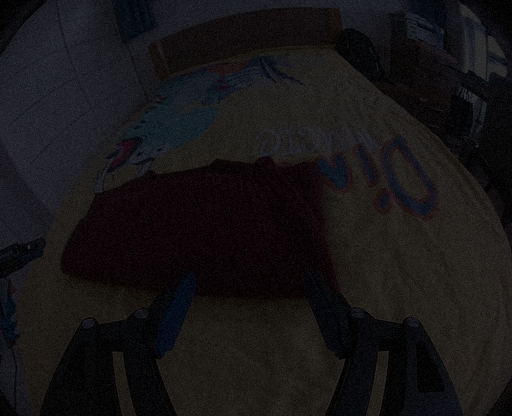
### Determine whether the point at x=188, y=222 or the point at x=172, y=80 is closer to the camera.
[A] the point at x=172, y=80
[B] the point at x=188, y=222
[B]

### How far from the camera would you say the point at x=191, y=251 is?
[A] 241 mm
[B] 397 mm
[A]

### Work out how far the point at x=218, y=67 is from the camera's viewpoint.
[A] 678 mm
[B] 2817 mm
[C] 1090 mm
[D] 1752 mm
[C]

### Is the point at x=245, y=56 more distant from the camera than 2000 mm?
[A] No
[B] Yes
[A]

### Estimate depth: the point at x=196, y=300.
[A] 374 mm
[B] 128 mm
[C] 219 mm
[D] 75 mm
[C]

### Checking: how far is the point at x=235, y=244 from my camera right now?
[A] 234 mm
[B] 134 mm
[A]

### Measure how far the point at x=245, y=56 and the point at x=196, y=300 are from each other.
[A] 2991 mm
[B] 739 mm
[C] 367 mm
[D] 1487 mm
[D]

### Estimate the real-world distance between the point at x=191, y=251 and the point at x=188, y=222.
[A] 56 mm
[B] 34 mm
[A]

